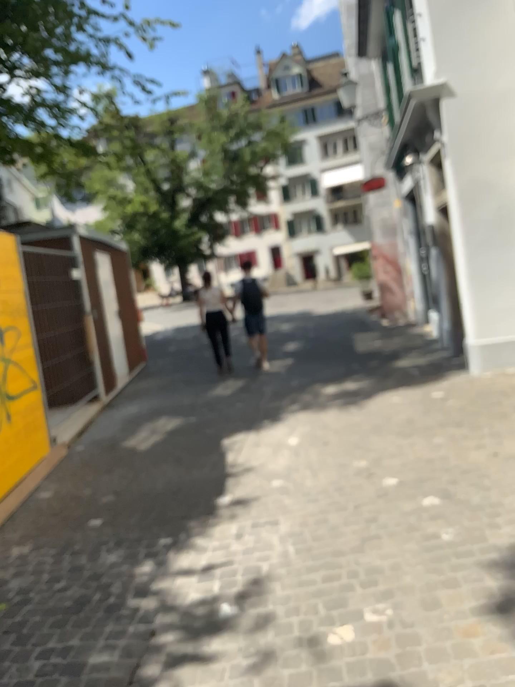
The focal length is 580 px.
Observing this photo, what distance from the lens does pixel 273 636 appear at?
234cm

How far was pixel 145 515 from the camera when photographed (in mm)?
3898

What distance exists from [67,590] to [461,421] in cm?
304

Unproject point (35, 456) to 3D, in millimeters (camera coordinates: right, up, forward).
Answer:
(-1914, -981, 4957)

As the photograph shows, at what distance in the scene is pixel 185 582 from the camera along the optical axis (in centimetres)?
292

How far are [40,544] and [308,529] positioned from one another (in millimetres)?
1702

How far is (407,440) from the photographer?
14.2 ft

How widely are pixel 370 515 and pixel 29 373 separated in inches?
127

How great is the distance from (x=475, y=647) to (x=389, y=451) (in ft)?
7.22

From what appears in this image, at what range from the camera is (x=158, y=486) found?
446 centimetres

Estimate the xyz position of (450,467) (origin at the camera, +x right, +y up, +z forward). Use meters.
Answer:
(1.21, -0.79, 3.63)

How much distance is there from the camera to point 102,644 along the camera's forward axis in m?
2.54

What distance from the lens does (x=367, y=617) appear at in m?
2.31

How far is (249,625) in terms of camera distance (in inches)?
96.6

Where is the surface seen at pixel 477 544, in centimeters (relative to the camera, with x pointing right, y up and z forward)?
(100, -93, 266)

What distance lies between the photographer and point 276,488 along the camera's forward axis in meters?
3.99
